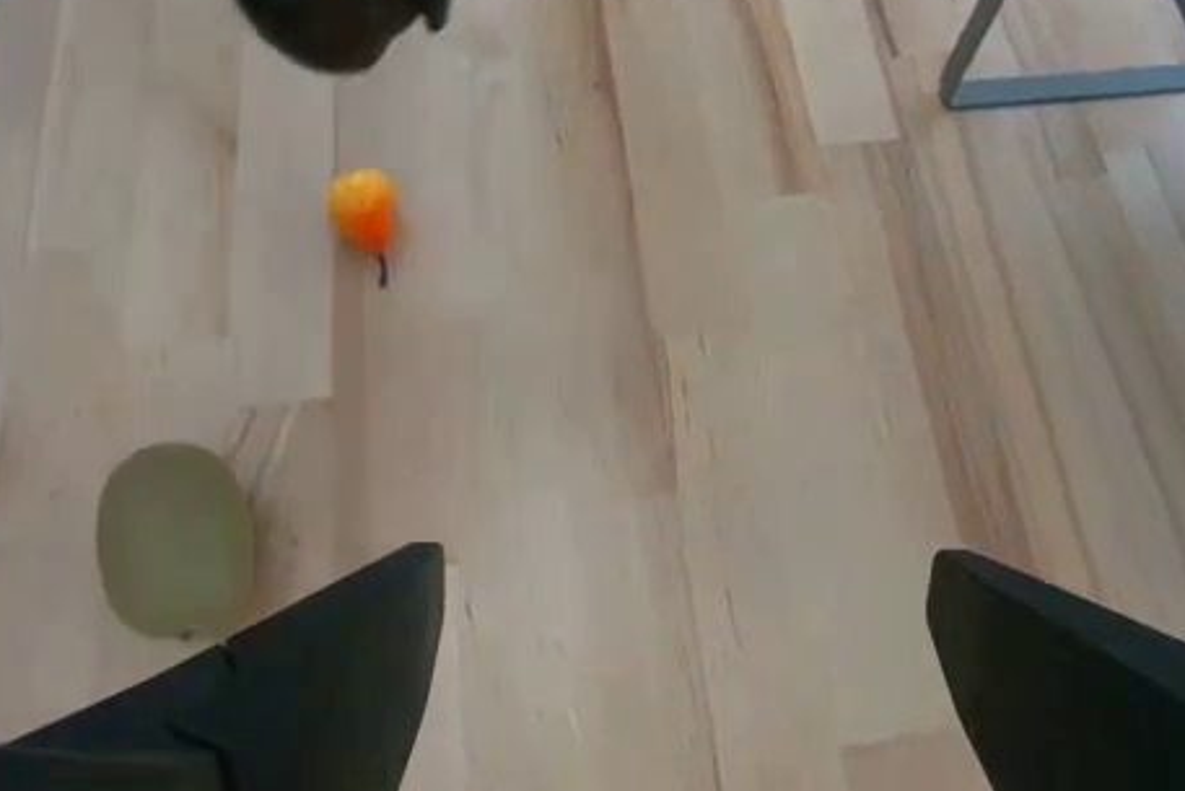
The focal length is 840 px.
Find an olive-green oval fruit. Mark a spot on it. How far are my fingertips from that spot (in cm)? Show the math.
Where the fingertips would meet: pixel (705, 577), depth ~ 10.9 cm
Olive-green oval fruit: pixel (177, 527), depth ~ 29.3 cm
Ahead = object depth - fingertip depth = 29.3 - 10.9 = 18.4 cm
Right of the fingertips ~ -16.7 cm
Down from the fingertips ~ 1.4 cm
Distance = sqrt(ahead**2 + right**2 + down**2) = sqrt(18.4**2 + (-16.7)**2 + 1.4**2) = 24.9 cm
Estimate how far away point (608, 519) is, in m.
0.340
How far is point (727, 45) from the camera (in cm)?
42.8
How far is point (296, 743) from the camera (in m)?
0.065
